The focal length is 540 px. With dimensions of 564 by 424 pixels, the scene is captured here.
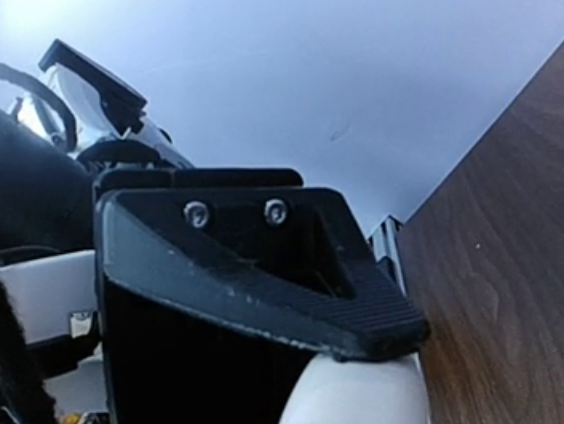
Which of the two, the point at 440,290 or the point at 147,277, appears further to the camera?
the point at 440,290

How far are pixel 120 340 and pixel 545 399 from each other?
285 mm

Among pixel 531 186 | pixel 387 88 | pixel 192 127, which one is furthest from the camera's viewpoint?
pixel 192 127

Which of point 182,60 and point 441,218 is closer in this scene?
point 441,218

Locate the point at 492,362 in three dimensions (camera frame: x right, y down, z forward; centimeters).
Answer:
(15.9, 11.6, 38.1)

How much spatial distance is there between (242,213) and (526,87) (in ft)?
2.02

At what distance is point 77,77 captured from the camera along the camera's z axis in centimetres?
44.0

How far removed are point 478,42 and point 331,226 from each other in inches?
25.11

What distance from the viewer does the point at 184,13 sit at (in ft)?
2.31

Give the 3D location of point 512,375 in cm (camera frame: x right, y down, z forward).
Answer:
(16.3, 11.9, 35.3)

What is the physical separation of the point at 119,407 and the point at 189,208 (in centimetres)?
5.7

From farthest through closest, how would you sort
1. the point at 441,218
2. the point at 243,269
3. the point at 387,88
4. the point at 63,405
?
the point at 387,88
the point at 441,218
the point at 63,405
the point at 243,269

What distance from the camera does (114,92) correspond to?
0.48 meters

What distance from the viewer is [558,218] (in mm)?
416

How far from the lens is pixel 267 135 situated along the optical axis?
0.76m

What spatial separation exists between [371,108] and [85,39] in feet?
1.39

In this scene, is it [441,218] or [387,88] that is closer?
[441,218]

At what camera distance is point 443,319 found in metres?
0.48

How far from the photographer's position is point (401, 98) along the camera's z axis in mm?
715

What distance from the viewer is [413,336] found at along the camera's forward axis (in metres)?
0.09

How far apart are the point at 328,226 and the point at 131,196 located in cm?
4.9

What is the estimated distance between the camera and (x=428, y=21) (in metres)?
0.67

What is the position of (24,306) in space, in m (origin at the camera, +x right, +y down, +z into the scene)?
(-0.075, 0.027, 0.145)
